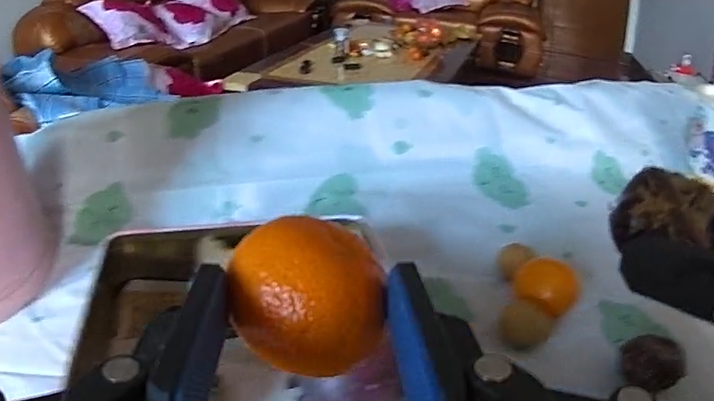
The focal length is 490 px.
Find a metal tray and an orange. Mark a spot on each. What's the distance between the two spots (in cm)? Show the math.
Metal tray: pixel (99, 287), depth ≈ 22.6 cm
Orange: pixel (308, 295), depth ≈ 11.1 cm
Gap across the image ≈ 11.2 cm
Depth gap = 22.6 − 11.1 = 11.5 cm
Distance = √(gap across the image² + depth gap²) = √(11.2² + 11.5²) = 16.1 cm
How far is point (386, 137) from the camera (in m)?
0.40
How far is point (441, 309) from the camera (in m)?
0.26
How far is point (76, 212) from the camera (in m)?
0.35
